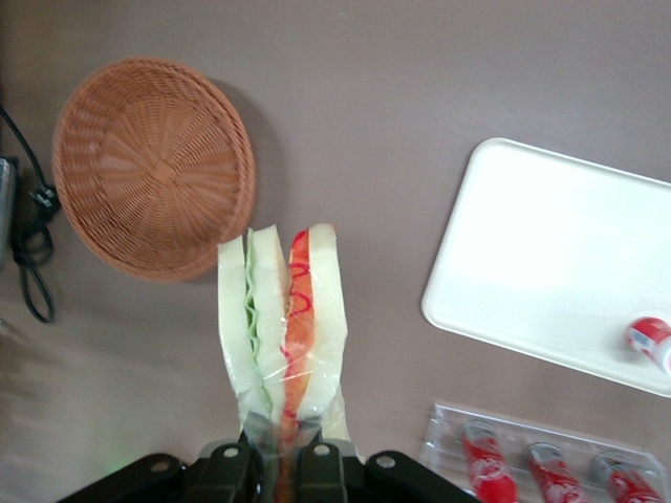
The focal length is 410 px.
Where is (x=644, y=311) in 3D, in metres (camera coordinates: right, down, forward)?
(0.400, 0.072, 0.528)

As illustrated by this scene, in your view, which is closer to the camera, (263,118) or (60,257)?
(263,118)

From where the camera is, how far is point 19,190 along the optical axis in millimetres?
624

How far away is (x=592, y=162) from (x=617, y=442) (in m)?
0.390

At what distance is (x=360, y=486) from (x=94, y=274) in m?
0.661

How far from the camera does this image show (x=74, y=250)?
2.082ft

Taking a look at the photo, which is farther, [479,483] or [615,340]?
[615,340]

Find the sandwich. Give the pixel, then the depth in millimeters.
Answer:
(280,335), 154 millimeters

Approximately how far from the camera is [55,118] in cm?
59.8

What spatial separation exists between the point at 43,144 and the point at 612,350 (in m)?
0.867

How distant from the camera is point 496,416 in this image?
0.586 m

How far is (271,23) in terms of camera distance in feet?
1.740

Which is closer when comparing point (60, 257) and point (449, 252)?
point (449, 252)

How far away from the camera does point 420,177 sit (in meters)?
0.541

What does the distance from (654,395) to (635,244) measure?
0.212 m

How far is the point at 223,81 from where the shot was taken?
0.552m

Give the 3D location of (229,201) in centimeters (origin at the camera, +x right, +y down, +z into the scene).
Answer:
(-15.1, -7.6, 56.3)

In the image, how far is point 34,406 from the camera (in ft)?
2.308
